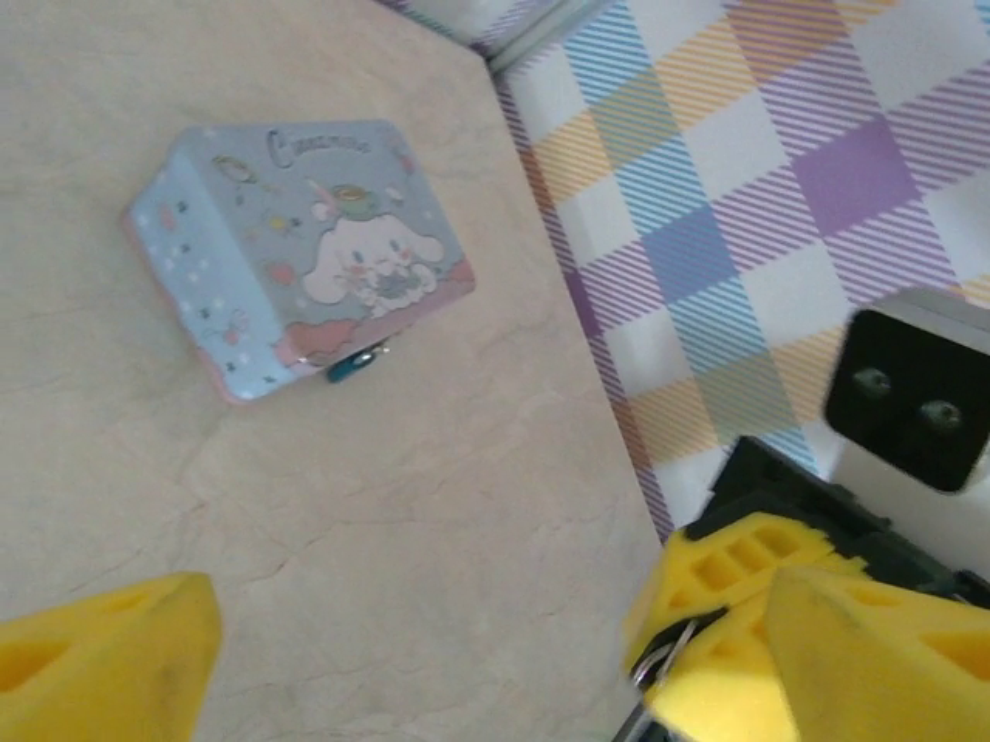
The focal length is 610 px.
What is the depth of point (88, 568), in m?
0.260
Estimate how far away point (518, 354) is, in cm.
57.7
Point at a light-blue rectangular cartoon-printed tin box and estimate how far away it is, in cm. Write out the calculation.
Position in the image: (297, 243)
Opposite edges: (234, 126), (354, 353)
Span in the image = sqrt((354 - 234)^2 + (353 - 126)^2) = 257 px
Physical span: about 12.9 cm
Depth = focal length * physical span / span in the image = 610 * 12.9 / 257 = 30.6 cm
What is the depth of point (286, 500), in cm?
34.3
